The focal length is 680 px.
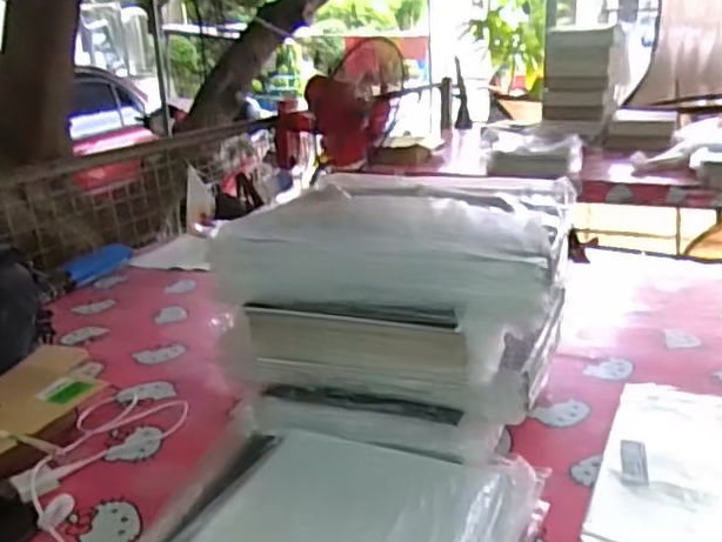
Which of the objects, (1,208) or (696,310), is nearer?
(696,310)

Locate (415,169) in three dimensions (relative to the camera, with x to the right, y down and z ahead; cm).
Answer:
(21.6, -39.3, 267.4)

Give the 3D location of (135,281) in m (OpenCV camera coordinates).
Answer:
(-0.471, 0.024, 1.459)

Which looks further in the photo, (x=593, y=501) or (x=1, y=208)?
(x=1, y=208)

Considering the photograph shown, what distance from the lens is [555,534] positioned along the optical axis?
0.651 metres

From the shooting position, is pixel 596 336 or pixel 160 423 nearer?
pixel 160 423

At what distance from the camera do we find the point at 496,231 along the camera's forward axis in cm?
70.4

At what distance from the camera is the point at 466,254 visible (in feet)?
2.366

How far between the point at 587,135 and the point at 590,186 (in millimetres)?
565

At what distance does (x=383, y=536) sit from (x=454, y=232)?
1.042ft

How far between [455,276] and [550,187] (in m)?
0.271

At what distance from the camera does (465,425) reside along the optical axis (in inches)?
29.31

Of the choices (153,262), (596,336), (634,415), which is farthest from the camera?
(153,262)

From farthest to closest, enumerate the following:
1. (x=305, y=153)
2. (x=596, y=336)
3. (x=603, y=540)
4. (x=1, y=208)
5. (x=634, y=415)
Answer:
(x=305, y=153), (x=1, y=208), (x=596, y=336), (x=634, y=415), (x=603, y=540)

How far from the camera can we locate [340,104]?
2.114m

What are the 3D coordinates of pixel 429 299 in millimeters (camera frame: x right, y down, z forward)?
(75, 31, 735)

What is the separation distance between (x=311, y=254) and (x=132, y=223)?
1.085 m

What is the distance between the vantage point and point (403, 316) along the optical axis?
74.6 centimetres

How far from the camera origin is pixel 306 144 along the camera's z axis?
2.202 m

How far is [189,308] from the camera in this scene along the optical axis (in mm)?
1291

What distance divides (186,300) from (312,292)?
61.1 centimetres

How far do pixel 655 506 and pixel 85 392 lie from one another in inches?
26.97

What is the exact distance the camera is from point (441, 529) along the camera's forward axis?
0.626 metres
